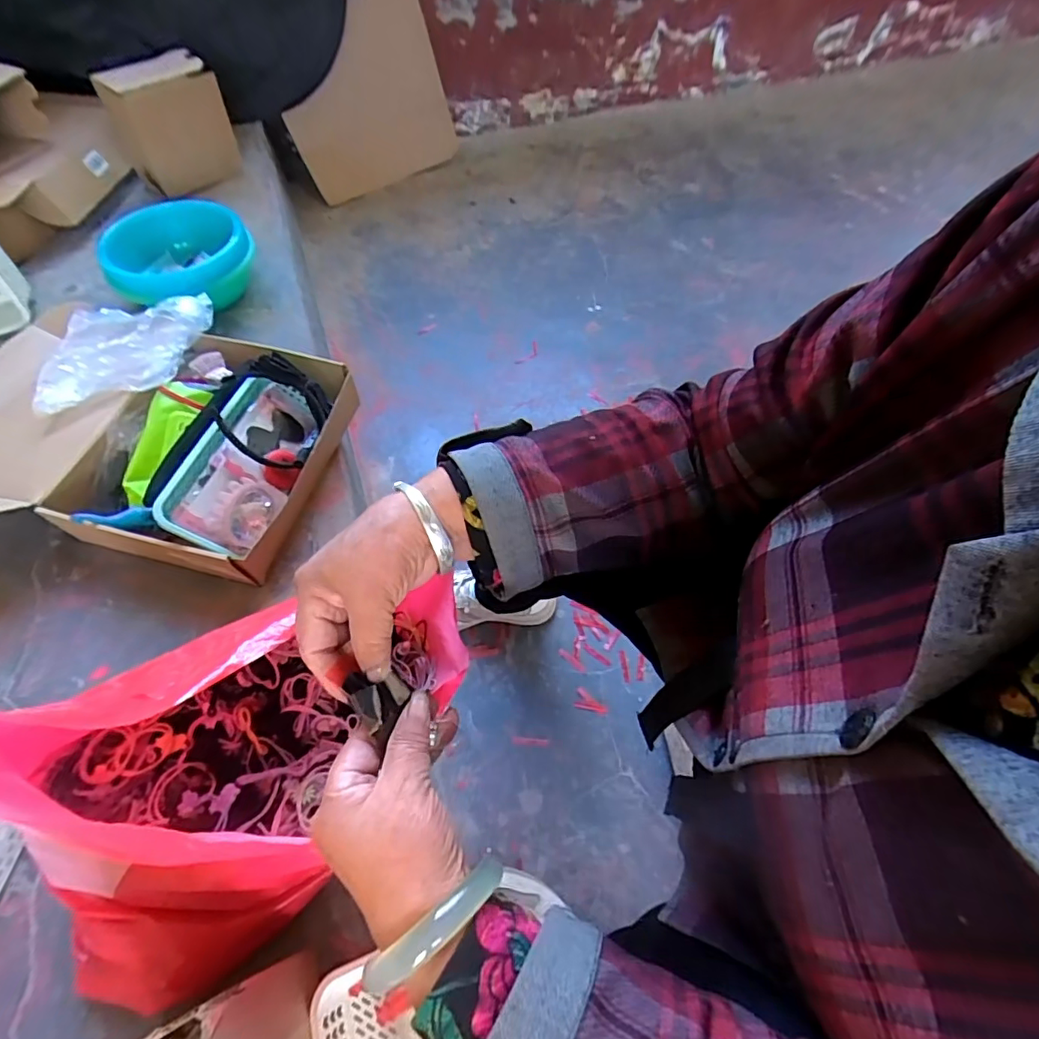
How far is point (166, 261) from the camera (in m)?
0.88
